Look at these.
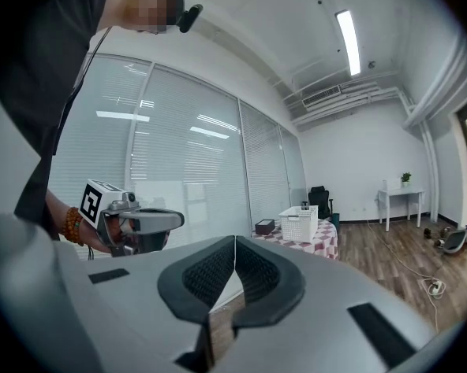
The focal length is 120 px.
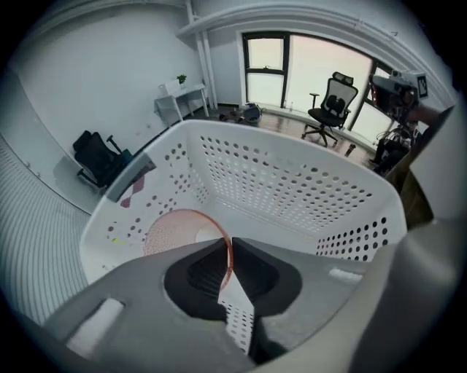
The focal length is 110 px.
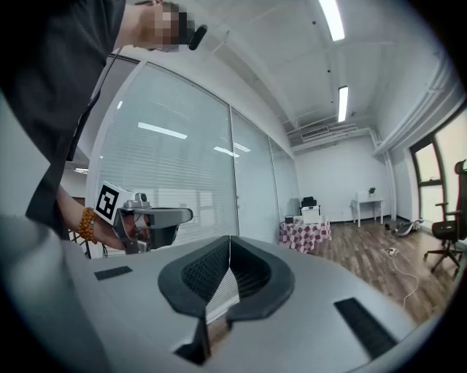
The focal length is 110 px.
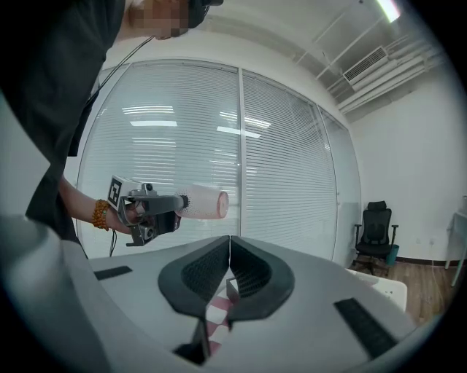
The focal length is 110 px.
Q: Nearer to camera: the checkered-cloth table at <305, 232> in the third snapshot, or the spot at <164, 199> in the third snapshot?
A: the spot at <164, 199> in the third snapshot
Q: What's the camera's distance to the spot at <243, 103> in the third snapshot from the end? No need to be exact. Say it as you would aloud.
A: two hundred forty-three centimetres
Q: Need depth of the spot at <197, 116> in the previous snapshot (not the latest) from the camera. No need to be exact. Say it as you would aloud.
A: ninety-four centimetres
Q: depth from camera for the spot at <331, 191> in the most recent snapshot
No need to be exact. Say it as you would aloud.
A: eighty-nine centimetres
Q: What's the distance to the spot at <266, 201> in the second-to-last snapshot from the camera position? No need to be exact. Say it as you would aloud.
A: one hundred sixty-one centimetres
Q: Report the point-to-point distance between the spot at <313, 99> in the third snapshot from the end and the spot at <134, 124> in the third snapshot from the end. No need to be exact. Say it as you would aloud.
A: three hundred fourteen centimetres
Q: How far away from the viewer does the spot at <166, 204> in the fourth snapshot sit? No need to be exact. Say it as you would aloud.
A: seventeen centimetres
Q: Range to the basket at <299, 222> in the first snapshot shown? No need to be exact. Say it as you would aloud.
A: seventy-seven centimetres
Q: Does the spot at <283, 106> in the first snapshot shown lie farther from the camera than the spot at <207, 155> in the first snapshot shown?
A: yes
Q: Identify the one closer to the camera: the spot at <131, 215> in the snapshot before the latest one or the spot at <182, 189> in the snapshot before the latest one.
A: the spot at <131, 215> in the snapshot before the latest one
